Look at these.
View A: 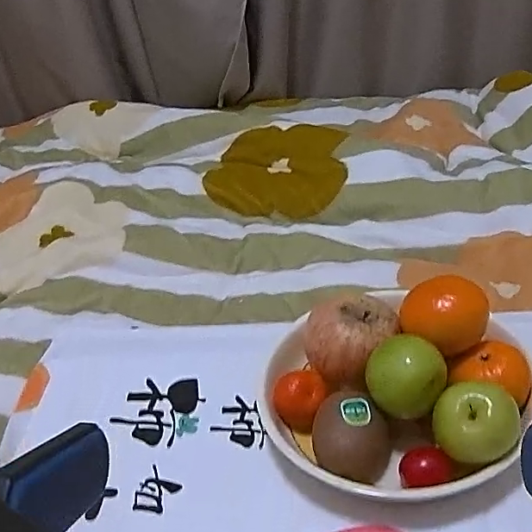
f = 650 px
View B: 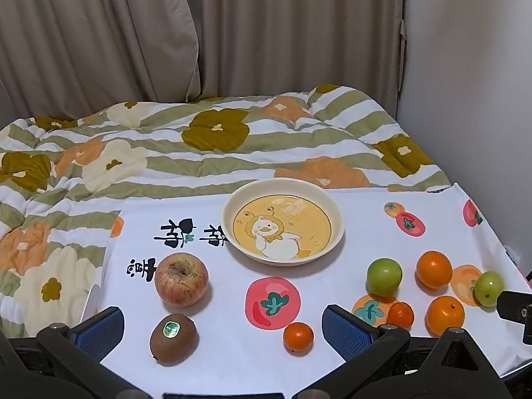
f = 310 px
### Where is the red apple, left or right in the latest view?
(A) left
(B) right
A

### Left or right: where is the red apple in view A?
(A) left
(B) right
B

